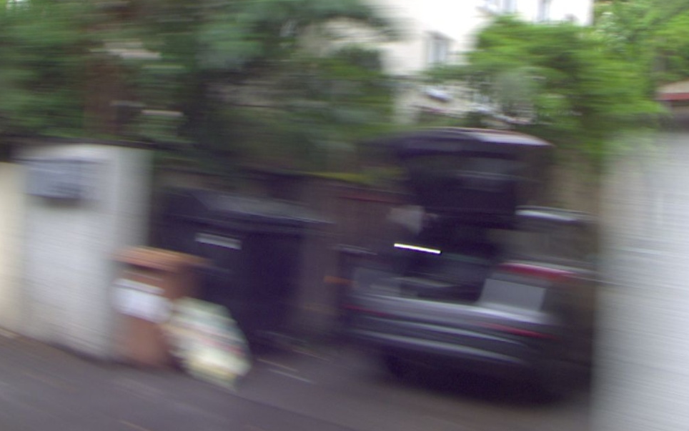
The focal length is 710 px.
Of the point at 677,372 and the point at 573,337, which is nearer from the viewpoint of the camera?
the point at 677,372

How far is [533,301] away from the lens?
5.22 m

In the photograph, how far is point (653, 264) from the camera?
3464mm

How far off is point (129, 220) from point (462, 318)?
2.78m

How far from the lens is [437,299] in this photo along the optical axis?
5805 mm

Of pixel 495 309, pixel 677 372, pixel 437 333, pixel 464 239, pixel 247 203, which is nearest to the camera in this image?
pixel 677 372

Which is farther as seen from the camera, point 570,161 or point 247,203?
point 570,161

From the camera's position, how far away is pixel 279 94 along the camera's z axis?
7.07m

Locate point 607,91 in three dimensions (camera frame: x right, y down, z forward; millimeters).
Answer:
(4728, -2147, 12693)

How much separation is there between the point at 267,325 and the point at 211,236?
3.25 feet

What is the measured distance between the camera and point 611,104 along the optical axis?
12242mm

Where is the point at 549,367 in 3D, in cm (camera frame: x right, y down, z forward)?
(153, 110, 527)

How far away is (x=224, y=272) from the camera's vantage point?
5.88m

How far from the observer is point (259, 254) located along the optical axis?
6103 mm

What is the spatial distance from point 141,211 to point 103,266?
1.01 metres

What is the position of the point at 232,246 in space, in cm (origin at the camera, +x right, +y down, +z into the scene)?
(-94, 25, 592)

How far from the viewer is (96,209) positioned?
5.54m

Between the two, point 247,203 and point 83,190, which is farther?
point 247,203

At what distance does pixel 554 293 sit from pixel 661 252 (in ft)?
6.22

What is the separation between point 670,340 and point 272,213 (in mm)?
3728

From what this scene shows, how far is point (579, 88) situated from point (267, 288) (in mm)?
8080

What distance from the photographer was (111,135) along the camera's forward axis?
6522 mm

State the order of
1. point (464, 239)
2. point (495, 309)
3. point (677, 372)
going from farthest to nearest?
point (464, 239)
point (495, 309)
point (677, 372)
